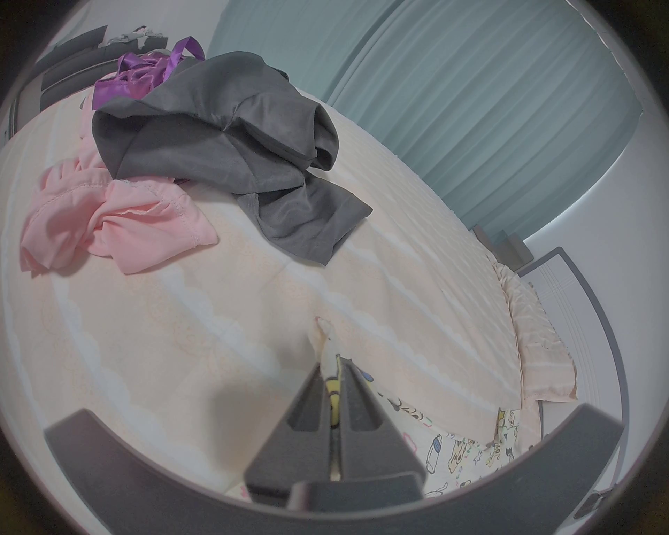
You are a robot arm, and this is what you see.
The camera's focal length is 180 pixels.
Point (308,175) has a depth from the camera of 0.230 m.
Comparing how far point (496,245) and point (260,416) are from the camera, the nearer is point (260,416).
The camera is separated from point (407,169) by 0.764 m.
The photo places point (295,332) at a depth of 0.125 m.
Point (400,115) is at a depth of 0.884 m.
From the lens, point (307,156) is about 0.180 m away.
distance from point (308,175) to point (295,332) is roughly 0.203 m
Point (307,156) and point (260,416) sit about 0.233 m from each other.
